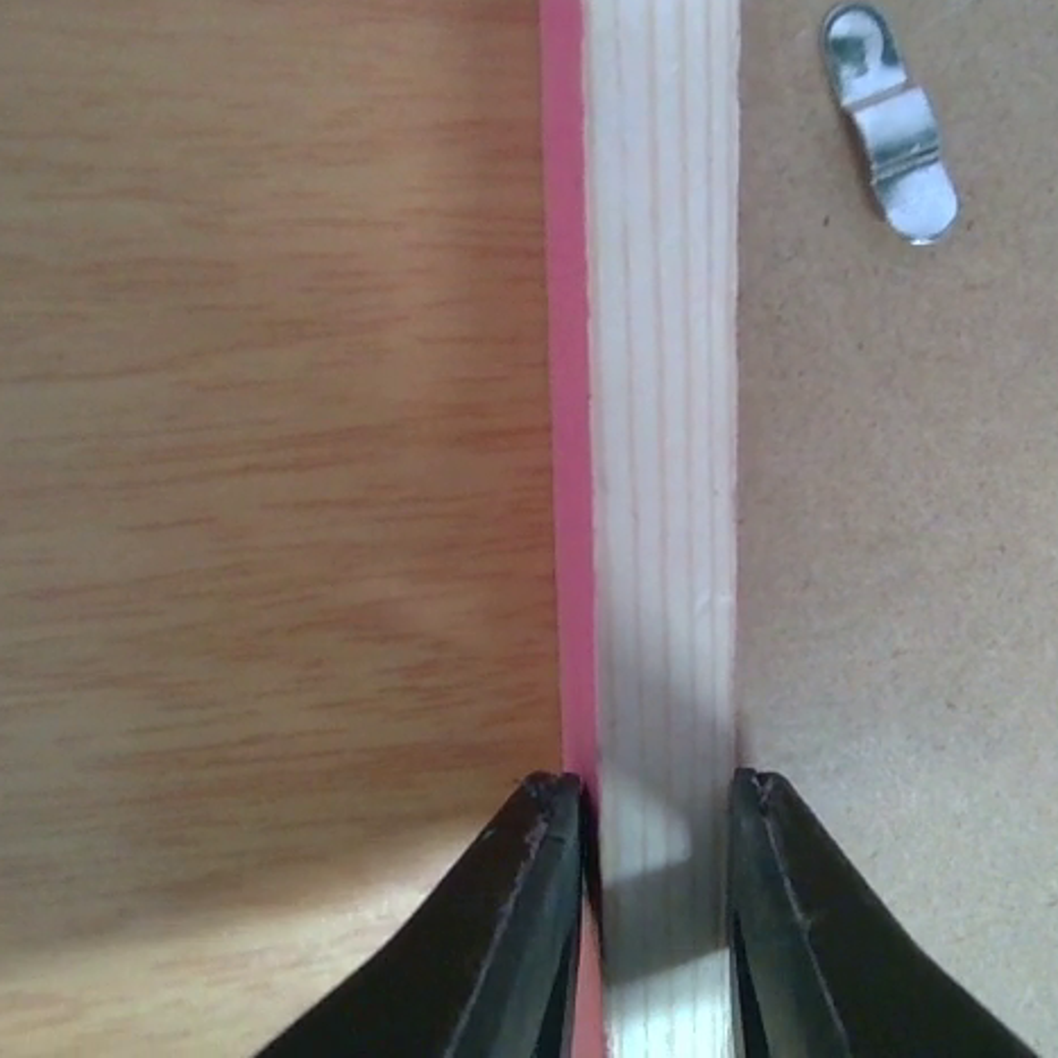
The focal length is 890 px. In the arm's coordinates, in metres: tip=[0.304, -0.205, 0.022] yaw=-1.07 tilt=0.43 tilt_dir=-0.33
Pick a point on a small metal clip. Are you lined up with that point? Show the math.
Small metal clip: at (891, 112)
Going straight down, the gripper lands at: (655, 821)
Offset right in the picture ≈ 0.028 m
Offset up in the picture ≈ 0.076 m
Picture right, in the arm's axes = (cos(yaw), sin(yaw)) = (cos(-1.07), sin(-1.07)) = (0.480, -0.877)
Picture up, in the arm's axes = (-sin(yaw), cos(yaw)) = (0.877, 0.480)
Move = offset right * picture right + offset up * picture up = 0.028 * (0.480, -0.877) + 0.076 * (0.877, 0.480) = (0.080, 0.012) m
New position = tip + move = (0.304, -0.205) + (0.080, 0.012) = (0.384, -0.193) m
Distance to move = sqrt(0.080^2 + 0.012^2) = 0.081 m
Lined up (within 0.02 m)? 0.081 >= 0.02, so no
